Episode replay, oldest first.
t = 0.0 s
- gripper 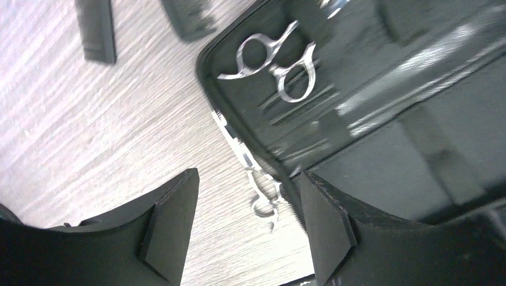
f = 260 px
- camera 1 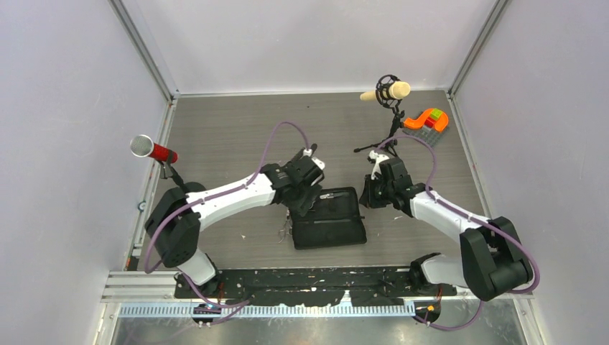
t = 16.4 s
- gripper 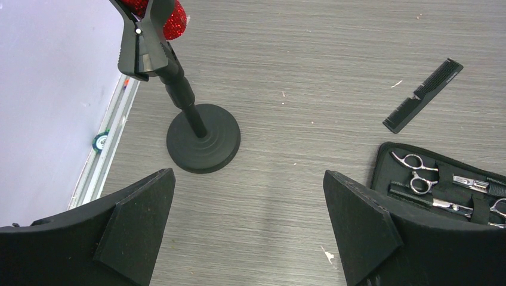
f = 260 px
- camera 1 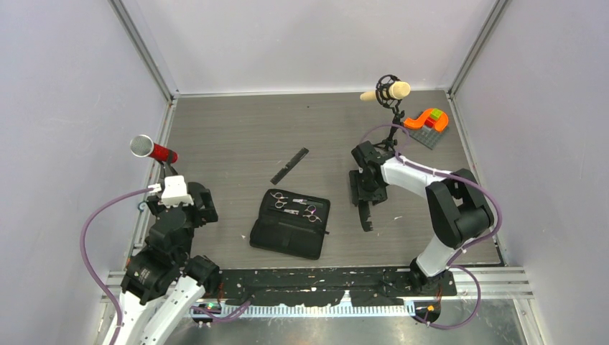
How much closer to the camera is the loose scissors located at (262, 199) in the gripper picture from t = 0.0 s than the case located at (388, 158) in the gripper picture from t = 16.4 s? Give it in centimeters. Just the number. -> 12.1
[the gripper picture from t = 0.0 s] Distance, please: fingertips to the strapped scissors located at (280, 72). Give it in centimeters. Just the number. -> 8.0
